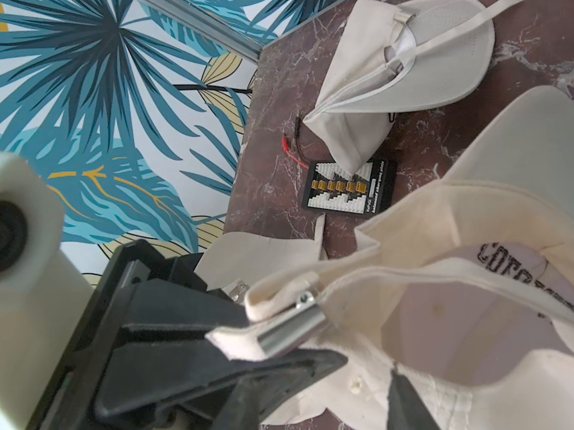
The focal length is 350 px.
Q: Which is more near to the fingers, the small black connector board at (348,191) or the shiny silver metal buckle?
A: The shiny silver metal buckle.
Q: Measure the gap from the fingertips to the white perforated cap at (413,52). [centimeters]
A: About 35.8 centimeters.
